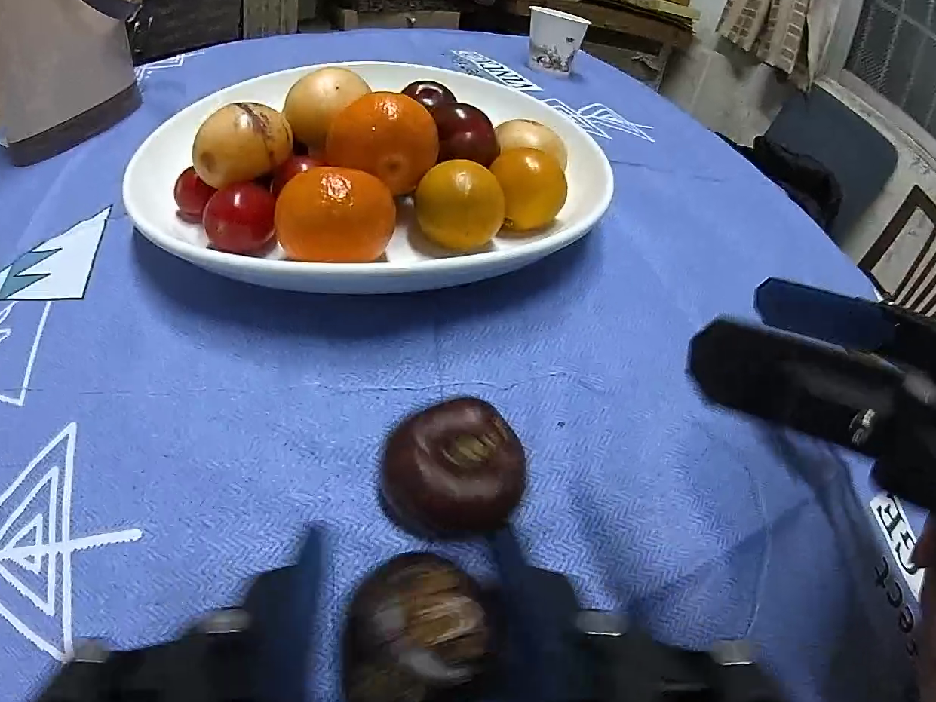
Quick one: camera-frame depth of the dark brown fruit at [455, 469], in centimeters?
around 12.1 centimeters
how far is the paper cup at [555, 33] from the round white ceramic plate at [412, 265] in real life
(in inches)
around 18.8 inches
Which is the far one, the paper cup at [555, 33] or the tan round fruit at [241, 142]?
the paper cup
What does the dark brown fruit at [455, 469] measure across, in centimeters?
around 4.0 centimeters
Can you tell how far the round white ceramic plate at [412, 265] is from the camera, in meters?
around 0.142 meters
